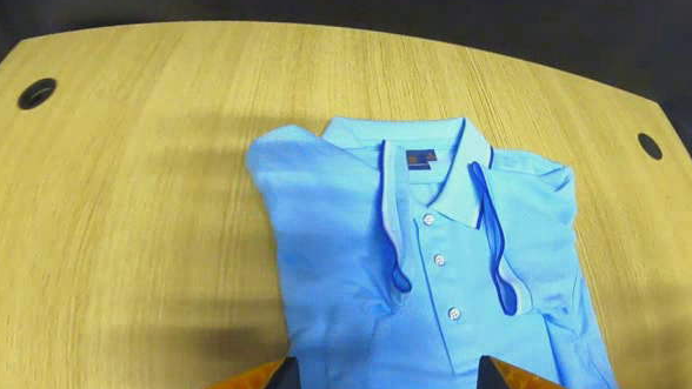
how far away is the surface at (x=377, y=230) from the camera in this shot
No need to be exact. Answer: about 29 cm
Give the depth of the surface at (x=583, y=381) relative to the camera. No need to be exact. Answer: about 24 cm
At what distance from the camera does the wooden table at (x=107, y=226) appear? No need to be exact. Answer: about 27 cm
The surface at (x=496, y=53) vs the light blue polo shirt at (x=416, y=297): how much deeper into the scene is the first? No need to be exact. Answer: about 20 cm
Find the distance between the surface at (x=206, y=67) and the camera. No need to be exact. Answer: about 38 cm
